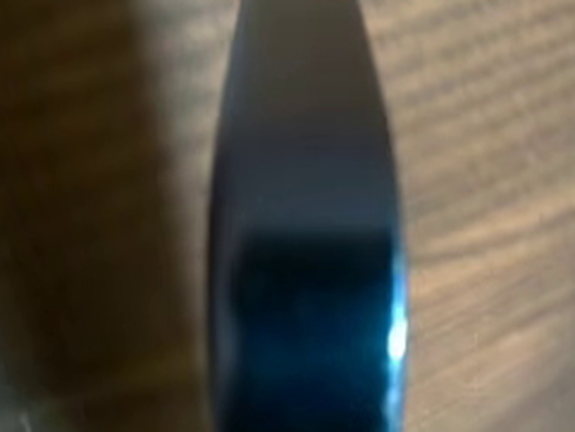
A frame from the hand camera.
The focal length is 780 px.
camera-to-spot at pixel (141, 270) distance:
132 mm
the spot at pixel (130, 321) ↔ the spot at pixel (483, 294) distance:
106 mm
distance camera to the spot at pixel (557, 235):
221 mm
